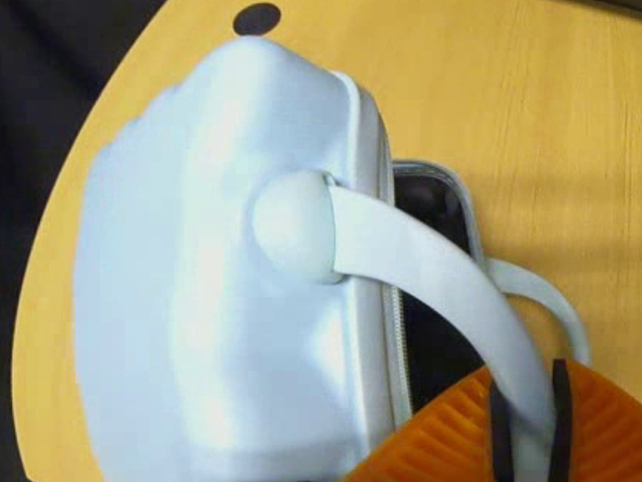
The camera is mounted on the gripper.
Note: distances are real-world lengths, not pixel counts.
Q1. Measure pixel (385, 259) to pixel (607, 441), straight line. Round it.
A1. 7 cm

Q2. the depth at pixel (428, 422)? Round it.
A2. 11 cm

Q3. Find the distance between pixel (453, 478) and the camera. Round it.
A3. 9 cm

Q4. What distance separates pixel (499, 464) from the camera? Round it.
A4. 9 cm

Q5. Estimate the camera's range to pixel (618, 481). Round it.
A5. 8 cm

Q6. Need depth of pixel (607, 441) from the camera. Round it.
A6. 9 cm

